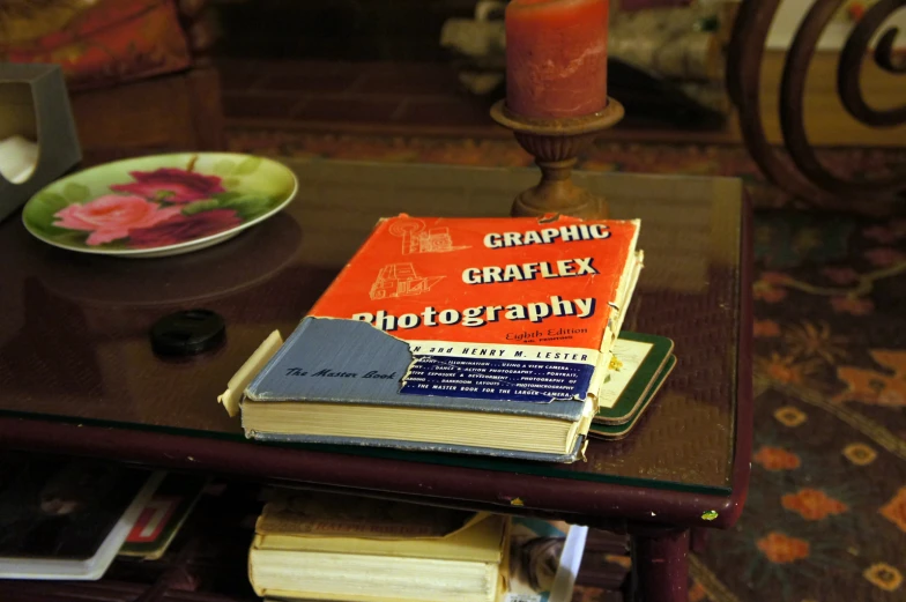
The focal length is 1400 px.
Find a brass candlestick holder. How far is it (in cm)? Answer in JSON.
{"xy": [557, 160], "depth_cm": 88.4}
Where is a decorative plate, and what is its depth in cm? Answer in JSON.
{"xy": [158, 203], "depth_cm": 99.1}
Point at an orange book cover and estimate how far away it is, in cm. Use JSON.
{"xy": [494, 301], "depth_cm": 76.8}
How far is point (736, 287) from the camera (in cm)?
87.4
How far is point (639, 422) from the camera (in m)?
0.728
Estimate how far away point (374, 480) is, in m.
0.713
